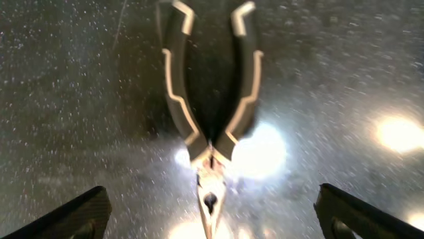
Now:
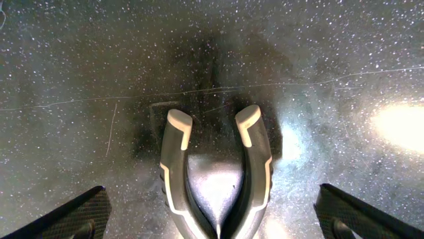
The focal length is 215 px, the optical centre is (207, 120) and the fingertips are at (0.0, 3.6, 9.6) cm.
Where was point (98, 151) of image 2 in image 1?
[106, 43]
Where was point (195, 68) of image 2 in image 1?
out of view
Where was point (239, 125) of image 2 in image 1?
[235, 13]
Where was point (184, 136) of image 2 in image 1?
[186, 20]
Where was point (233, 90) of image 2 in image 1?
out of view
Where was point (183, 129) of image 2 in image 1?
[185, 11]
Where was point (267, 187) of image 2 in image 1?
[257, 77]
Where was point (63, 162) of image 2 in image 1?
[72, 53]
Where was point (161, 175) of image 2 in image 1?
[163, 61]
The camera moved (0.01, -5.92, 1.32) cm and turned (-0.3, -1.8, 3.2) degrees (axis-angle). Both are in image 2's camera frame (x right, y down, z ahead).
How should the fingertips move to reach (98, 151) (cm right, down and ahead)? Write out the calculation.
In image 1: (106, 43)
Lens distortion: small
Without the rotation = (106, 43) rotated by (0.3, 1.8, -3.2) degrees = (110, 48)
Shift in y = 48 - 151 = -103 px
Pixels from centre = 48 - 120 = -72 px
Depth = (focal length * move down - pixels from centre * move ahead) / shift = (215 * (-5.92) - (-72) * 1.32) / (-103) = (-1272.8 - (-95.04)) / (-103) = -1177.76 / (-103) = 11.4 cm
Right of the camera = (x - centre x) * depth / focal length = (98 - 207) * 11.4 / 215 = -5.8 cm
Down from the camera = (y - centre y) * depth / focal length = (151 - 120) * 11.4 / 215 = 1.6 cm
Offset = (right, down, depth) - fingertips = (-5.8, 1.6, 11.4) - (0.0, 3.6, 9.6) = (-5.8, -2.0, 1.8) cm
Between the fingers? no
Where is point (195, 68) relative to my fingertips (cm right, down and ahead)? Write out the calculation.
In image 1: out of view, so can't triangulate
Estimated depth: about 10.5 cm
Right of the camera = (x - centre x) * depth / focal length = (195 - 207) * 10.5 / 215 = -0.6 cm
Down from the camera = (y - centre y) * depth / focal length = (68 - 120) * 10.5 / 215 = -2.5 cm
Offset = (right, down, depth) - fingertips = (-0.6, -2.5, 10.5) - (0.0, 3.6, 9.6) = (-0.6, -6.1, 0.9) cm
Between the fingers? no
